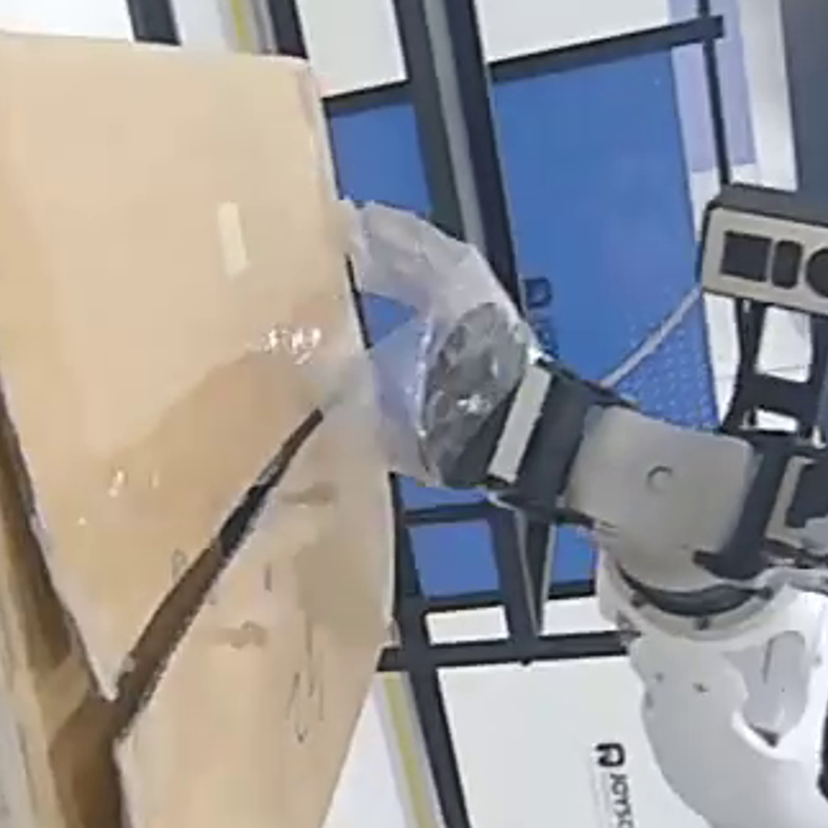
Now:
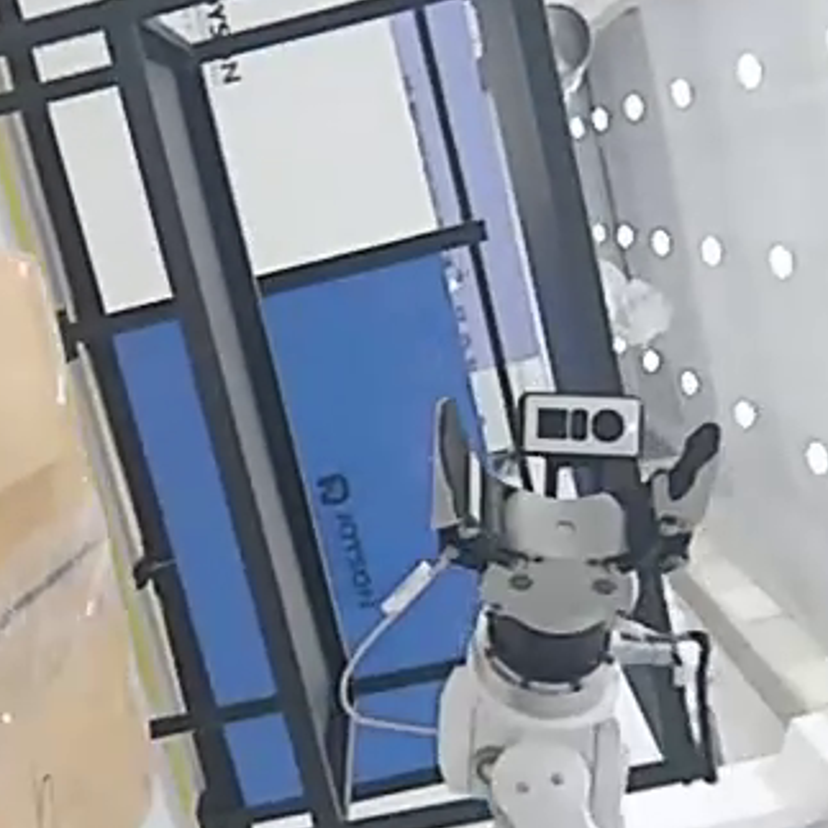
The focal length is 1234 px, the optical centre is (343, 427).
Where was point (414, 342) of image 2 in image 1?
[636, 140]
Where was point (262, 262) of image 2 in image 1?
[493, 50]
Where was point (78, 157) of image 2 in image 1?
out of view
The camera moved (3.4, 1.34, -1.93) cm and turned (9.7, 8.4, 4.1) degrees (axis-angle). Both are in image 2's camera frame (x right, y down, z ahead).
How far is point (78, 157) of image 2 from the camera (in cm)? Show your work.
Same point in image 1: out of view, so can't triangulate
Depth: about 321.8 cm
